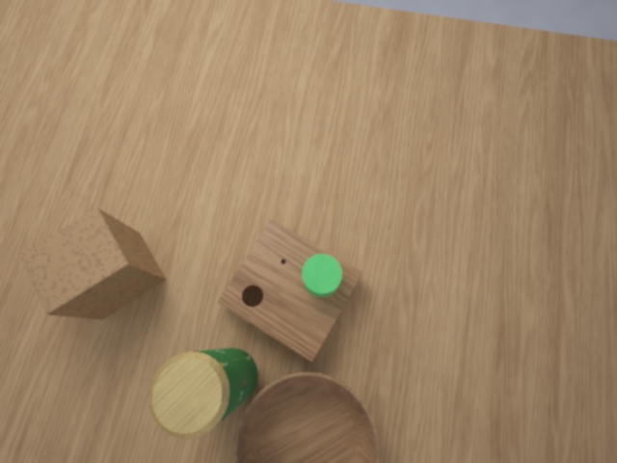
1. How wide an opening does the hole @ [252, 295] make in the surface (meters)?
0.021
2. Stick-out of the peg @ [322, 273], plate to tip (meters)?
0.031
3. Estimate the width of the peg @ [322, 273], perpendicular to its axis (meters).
0.035
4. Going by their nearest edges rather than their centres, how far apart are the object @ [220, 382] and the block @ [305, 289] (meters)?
0.026
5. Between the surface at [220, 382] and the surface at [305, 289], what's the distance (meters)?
0.136
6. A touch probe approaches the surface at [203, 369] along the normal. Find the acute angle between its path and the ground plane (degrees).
90
